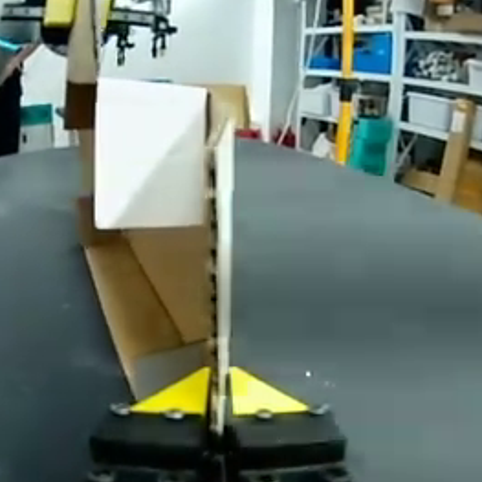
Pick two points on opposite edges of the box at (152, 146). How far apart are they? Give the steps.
Physical size ≈ 4.5 cm
Opposite edges: (152, 83), (152, 228)
Size in pixels = 228 − 83 = 145 px
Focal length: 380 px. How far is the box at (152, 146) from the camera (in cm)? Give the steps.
Distance from the camera = focal length × physical size ÷ size in pixels = 380 × 4.5 ÷ 145 = 11.8 cm
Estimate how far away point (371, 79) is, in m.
2.81
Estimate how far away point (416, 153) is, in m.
2.78
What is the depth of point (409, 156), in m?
2.82
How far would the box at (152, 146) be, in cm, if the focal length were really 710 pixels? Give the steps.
Distance from the camera = focal length × physical size ÷ size in pixels = 710 × 4.5 ÷ 145 = 22.0 cm
